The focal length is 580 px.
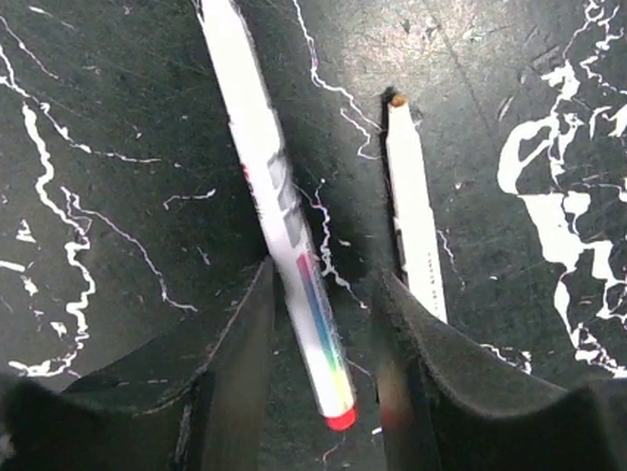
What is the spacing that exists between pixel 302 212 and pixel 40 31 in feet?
0.232

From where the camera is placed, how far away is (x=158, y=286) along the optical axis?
6.01 inches

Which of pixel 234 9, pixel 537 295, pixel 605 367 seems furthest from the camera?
pixel 605 367

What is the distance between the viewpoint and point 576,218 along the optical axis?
0.159 m

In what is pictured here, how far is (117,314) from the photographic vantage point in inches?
6.12

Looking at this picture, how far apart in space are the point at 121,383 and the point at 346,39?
0.284ft

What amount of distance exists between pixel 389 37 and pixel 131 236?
0.078 meters

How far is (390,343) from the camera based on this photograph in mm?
103

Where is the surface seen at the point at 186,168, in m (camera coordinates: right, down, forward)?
(-0.030, -0.016, 0.137)

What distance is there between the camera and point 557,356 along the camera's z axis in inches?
7.31

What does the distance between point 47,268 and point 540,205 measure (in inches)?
5.10

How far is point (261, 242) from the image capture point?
15.0 cm

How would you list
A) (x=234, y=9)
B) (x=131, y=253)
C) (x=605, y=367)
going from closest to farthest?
1. (x=234, y=9)
2. (x=131, y=253)
3. (x=605, y=367)

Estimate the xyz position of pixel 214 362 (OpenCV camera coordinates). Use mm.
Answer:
(-14, 18, 86)

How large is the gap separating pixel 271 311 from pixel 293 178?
0.112ft

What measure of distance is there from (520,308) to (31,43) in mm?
146

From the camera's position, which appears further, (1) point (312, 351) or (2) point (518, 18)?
(1) point (312, 351)

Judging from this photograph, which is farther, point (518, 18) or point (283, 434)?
point (283, 434)

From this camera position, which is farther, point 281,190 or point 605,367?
point 605,367

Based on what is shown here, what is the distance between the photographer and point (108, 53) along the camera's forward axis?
0.122m

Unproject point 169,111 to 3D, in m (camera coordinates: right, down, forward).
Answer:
(-0.032, -0.028, 0.129)

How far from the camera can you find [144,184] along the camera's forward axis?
0.138m

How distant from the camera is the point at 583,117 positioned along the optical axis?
0.470ft
